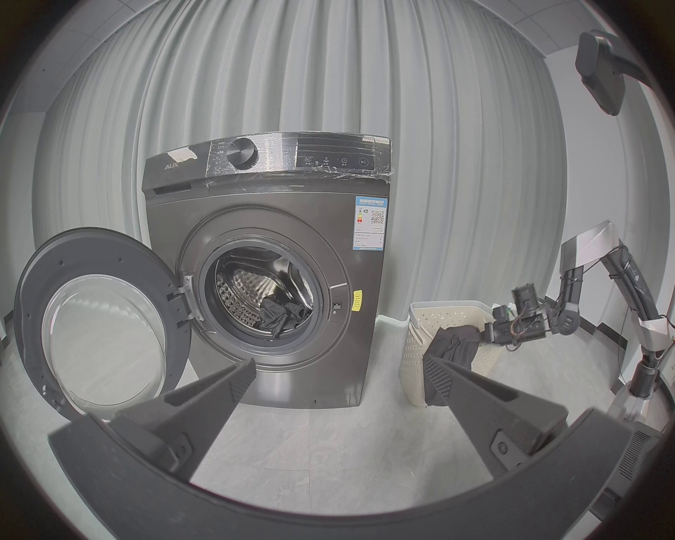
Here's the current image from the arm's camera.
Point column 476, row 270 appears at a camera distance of 1082 mm.
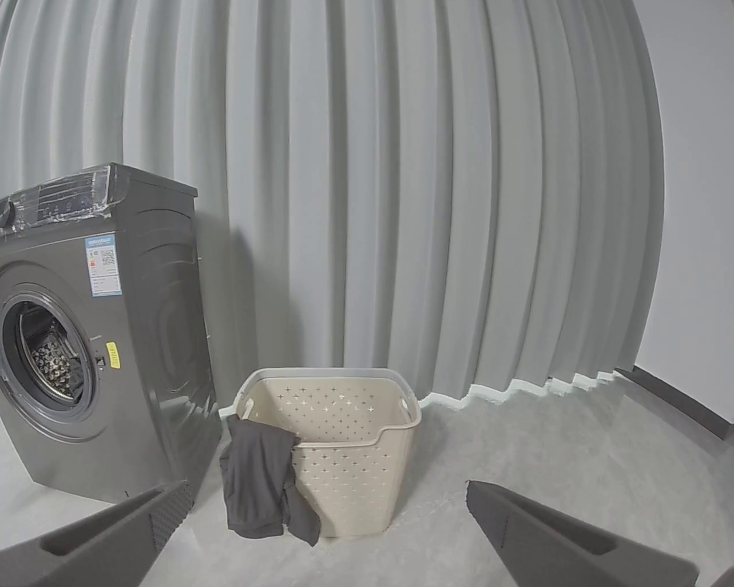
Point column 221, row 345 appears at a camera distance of 1006 mm.
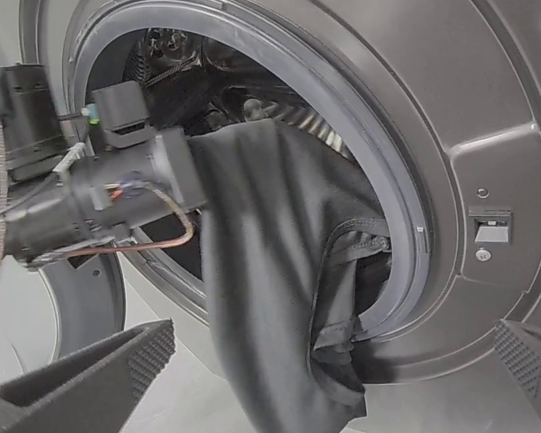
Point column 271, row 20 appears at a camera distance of 139 mm.
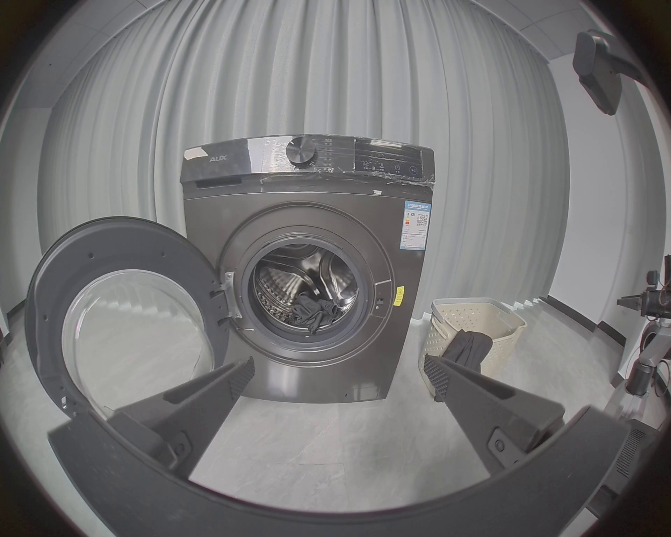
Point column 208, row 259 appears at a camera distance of 395 mm.
